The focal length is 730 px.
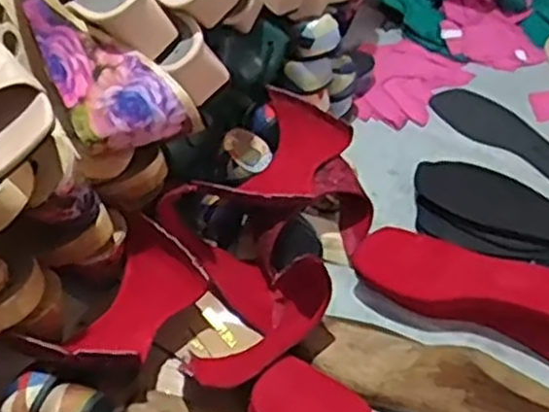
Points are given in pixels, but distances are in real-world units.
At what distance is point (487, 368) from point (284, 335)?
17.2 cm

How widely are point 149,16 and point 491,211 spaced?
415 mm

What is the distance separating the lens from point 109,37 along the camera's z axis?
1.967 ft

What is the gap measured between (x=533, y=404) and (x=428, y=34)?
1.955 feet

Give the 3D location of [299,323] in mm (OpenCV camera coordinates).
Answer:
(22, 104, 649)

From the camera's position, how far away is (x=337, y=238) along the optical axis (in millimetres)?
754

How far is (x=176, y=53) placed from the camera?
24.73 inches

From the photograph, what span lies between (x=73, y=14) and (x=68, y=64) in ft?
0.14

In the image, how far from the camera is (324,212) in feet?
2.61

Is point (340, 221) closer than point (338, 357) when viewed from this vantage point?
No

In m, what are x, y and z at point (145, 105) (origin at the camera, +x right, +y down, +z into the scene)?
(-0.104, -0.080, 0.582)

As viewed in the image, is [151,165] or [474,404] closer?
[474,404]

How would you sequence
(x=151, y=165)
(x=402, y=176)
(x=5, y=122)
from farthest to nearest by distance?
(x=402, y=176) > (x=151, y=165) > (x=5, y=122)

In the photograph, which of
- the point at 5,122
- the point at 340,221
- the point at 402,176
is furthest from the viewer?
the point at 402,176

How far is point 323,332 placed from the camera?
2.152ft

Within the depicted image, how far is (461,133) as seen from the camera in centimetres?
90.3

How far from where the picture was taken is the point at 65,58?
1.967ft

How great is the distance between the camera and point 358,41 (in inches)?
41.18

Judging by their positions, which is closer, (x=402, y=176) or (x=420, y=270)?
(x=420, y=270)

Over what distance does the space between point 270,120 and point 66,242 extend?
0.981ft

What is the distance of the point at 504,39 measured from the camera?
3.466 feet

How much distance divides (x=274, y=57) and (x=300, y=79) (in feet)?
0.12

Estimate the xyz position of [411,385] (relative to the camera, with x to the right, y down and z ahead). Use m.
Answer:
(0.112, 0.148, 0.605)
